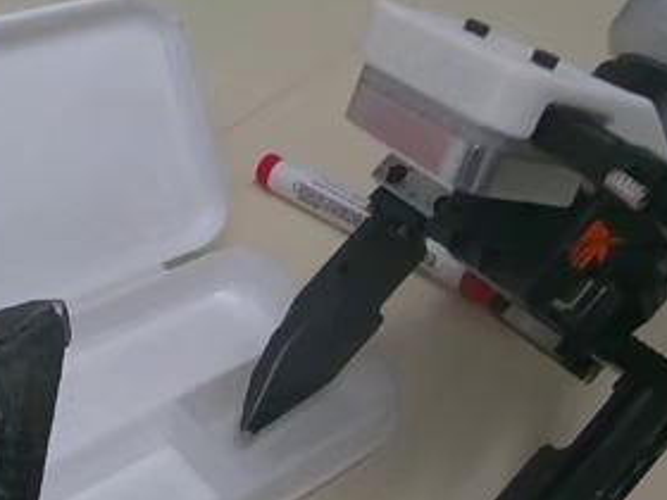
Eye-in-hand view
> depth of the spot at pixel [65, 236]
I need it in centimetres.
29.8 centimetres.
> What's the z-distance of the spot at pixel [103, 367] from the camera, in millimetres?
291 millimetres.
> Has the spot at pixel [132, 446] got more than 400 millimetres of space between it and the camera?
Nope.
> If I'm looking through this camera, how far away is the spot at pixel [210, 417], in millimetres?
279 millimetres.
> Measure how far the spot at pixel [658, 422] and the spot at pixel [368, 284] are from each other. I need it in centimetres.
8.3 centimetres.
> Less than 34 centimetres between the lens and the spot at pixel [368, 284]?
Yep.
